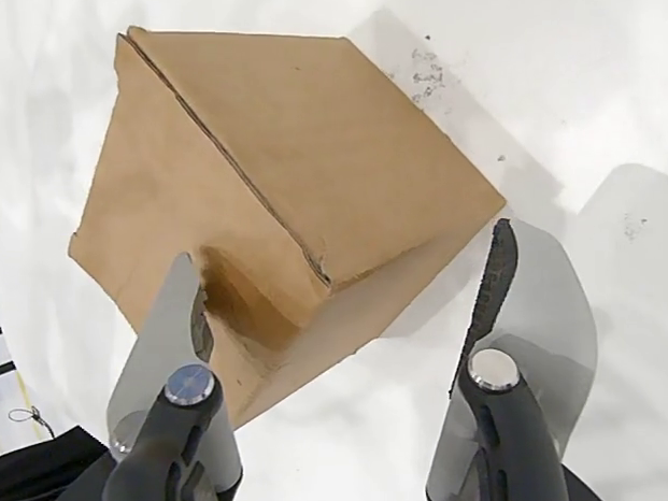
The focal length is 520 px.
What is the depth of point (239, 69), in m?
0.127
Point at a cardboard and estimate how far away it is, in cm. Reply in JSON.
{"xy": [274, 159], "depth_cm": 11.3}
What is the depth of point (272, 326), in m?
0.110
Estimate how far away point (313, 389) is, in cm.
24.1
